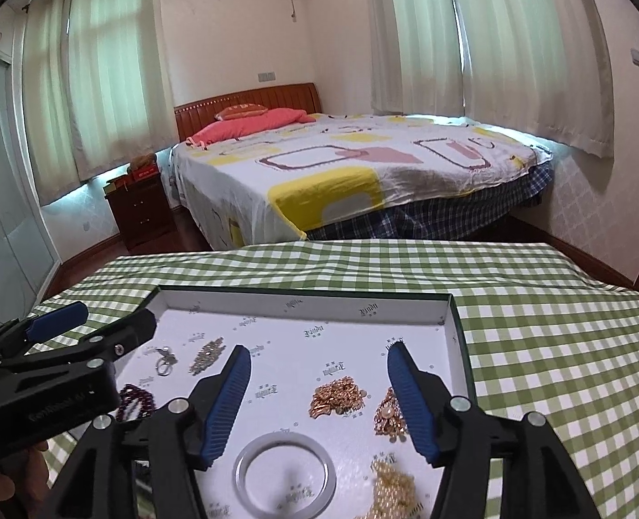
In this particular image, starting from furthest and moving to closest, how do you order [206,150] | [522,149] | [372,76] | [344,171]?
[372,76] → [206,150] → [522,149] → [344,171]

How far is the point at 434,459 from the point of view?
5.8 centimetres

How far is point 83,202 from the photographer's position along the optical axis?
1703 millimetres

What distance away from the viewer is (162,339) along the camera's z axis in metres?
0.270

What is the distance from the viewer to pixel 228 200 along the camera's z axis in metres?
0.613

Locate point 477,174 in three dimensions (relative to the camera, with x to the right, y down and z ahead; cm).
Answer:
(46.9, -26.2, 71.0)

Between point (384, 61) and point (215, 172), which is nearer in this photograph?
point (215, 172)

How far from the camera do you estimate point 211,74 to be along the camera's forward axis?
1.951 m

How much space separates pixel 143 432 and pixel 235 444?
0.138 metres

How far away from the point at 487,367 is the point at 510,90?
4.912 ft

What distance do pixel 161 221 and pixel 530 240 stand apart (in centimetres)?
249.3

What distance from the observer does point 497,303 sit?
0.823 feet

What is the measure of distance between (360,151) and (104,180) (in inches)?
87.30

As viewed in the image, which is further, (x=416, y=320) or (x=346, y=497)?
(x=416, y=320)

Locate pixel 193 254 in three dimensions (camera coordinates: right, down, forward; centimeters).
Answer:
(-24.5, -1.3, 50.4)

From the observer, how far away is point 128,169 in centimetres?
172.5

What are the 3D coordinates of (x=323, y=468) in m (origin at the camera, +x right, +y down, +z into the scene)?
(0.003, 0.138, 0.148)

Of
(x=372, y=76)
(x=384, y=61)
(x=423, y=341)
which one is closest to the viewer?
(x=423, y=341)

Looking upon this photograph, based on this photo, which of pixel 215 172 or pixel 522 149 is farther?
pixel 522 149

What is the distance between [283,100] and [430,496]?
9.293 feet

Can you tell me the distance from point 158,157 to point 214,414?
2414mm

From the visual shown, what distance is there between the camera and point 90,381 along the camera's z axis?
68mm

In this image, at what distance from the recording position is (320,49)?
2.160 metres
